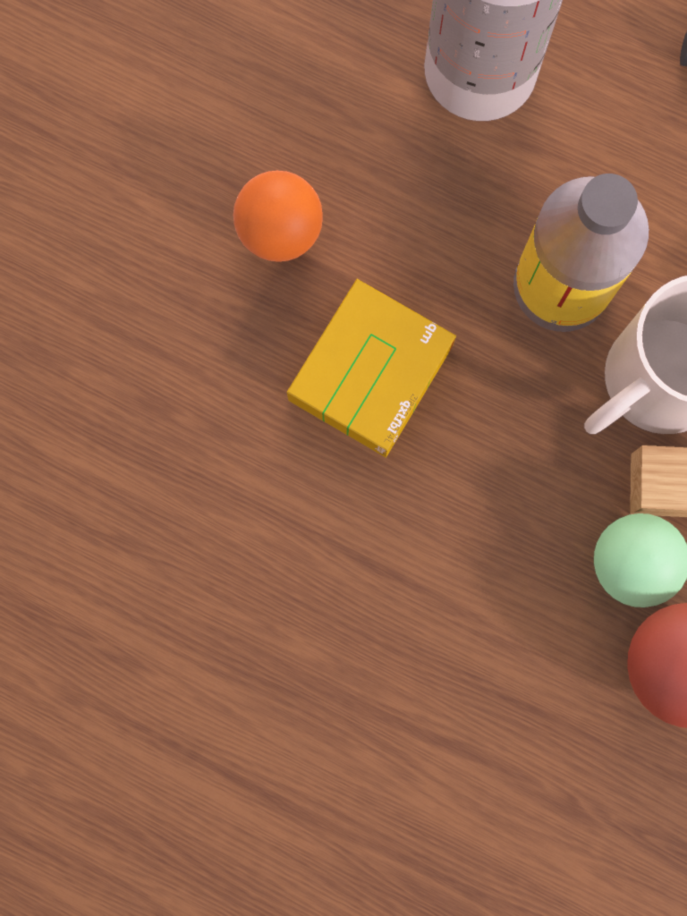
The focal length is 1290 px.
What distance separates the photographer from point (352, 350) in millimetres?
808

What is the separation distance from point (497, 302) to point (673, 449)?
0.485ft

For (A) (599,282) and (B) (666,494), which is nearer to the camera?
(A) (599,282)

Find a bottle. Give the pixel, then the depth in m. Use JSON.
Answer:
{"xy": [580, 251], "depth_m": 0.719}

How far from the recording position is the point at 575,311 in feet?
2.597

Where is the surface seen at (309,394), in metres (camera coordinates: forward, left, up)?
(0.803, 0.021, 0.039)

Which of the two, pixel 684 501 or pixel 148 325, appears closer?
pixel 684 501

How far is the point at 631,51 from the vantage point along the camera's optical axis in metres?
0.870

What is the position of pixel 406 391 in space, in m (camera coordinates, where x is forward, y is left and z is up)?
(0.804, -0.039, 0.041)

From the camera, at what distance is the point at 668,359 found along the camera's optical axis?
831 mm

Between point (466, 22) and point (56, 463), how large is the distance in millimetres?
368

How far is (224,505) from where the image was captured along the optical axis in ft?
2.689

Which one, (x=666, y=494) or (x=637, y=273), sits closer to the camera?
(x=666, y=494)

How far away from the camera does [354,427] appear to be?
80.0 centimetres

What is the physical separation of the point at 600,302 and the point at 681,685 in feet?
0.758

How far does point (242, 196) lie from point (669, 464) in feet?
1.021

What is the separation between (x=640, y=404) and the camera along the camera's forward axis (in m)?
0.788

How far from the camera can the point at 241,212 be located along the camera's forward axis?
803 mm
